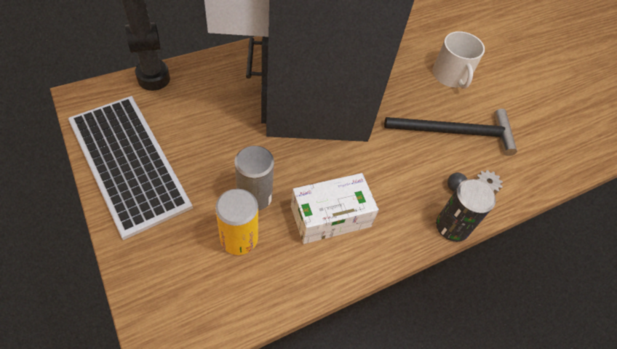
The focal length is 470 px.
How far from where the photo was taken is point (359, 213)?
0.807m

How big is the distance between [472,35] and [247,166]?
0.637 metres

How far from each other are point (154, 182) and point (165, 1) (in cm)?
192.1

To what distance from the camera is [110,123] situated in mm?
926

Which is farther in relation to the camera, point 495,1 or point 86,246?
point 86,246

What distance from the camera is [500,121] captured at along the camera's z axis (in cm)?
101.5

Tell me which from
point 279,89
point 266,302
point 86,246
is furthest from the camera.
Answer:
point 86,246

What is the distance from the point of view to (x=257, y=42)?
1019 mm

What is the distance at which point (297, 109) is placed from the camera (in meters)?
0.893

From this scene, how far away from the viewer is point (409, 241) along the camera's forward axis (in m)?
0.860

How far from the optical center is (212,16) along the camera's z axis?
74.1 cm

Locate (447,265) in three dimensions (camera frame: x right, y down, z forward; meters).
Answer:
(0.532, 0.348, 1.779)

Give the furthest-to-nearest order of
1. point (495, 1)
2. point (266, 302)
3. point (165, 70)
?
point (495, 1) → point (165, 70) → point (266, 302)

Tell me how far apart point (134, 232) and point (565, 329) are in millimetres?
1577

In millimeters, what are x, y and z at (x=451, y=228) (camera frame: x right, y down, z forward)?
(256, 97, 834)

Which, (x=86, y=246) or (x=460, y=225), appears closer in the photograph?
(x=460, y=225)

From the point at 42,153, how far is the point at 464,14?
5.459 feet

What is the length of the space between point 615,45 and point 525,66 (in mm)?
296

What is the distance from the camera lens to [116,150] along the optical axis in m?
0.892

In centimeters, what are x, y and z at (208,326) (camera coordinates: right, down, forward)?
(-16.0, 24.2, 74.5)

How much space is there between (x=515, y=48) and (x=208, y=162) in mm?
831

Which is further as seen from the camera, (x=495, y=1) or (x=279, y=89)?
(x=495, y=1)

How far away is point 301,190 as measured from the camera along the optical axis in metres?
0.823
